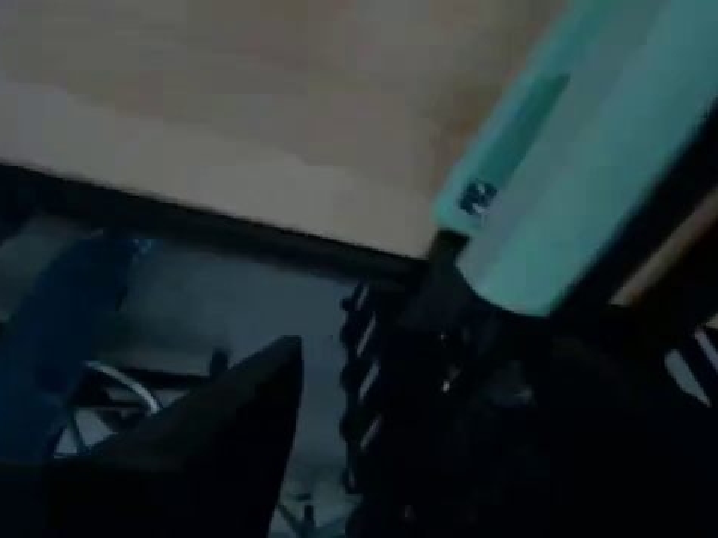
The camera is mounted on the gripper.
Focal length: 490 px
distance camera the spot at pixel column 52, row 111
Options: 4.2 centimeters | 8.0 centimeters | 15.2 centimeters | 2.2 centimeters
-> 15.2 centimeters
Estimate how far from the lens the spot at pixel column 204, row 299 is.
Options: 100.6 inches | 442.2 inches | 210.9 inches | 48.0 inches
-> 48.0 inches
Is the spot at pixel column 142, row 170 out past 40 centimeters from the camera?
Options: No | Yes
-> No
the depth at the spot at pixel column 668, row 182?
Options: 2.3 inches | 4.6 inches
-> 4.6 inches
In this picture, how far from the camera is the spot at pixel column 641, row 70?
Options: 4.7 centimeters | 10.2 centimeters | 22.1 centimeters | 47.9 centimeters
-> 10.2 centimeters
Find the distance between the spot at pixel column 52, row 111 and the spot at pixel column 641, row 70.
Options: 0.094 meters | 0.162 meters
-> 0.162 meters
